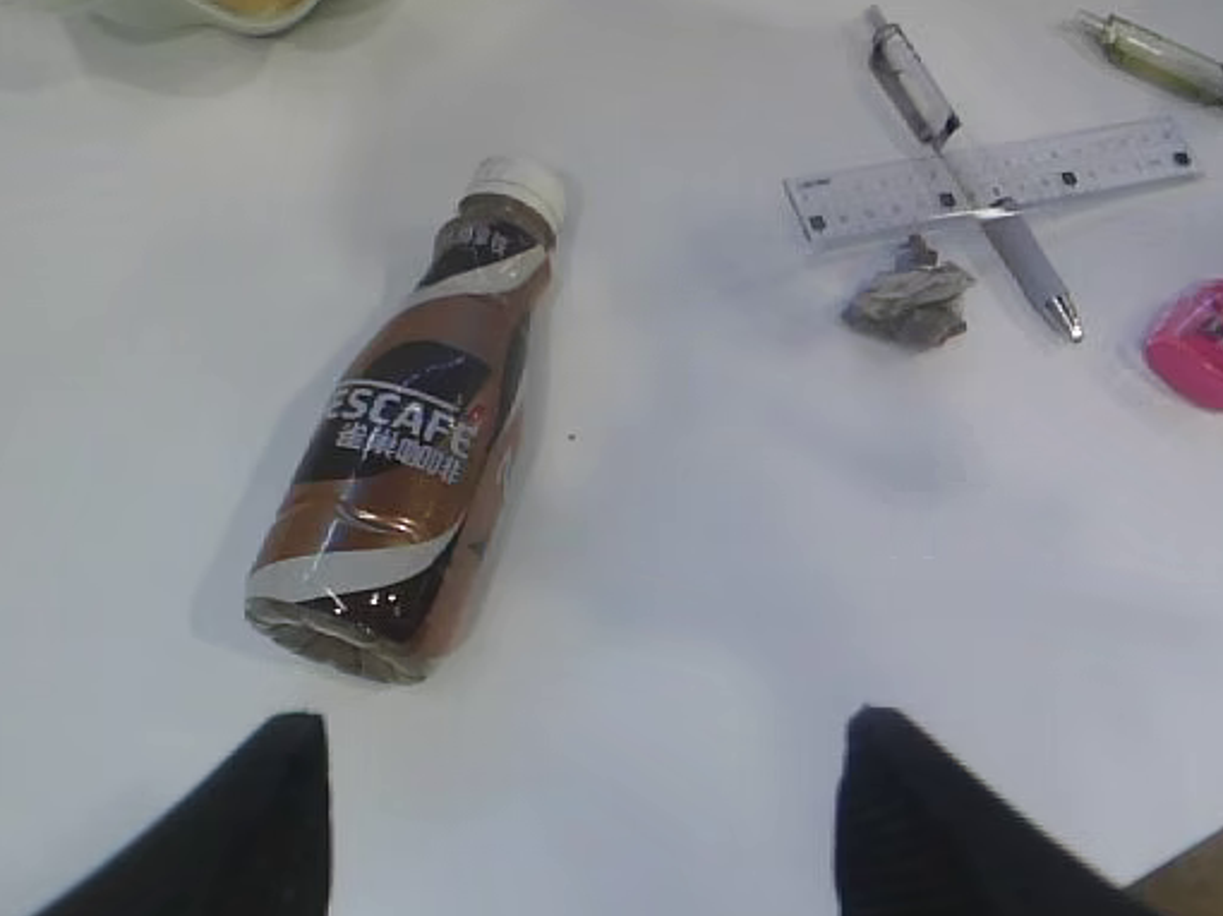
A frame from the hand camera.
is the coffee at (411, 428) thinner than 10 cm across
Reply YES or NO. YES
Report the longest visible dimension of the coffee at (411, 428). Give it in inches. 6.6 in
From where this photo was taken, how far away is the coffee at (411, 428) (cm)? 31.9 cm
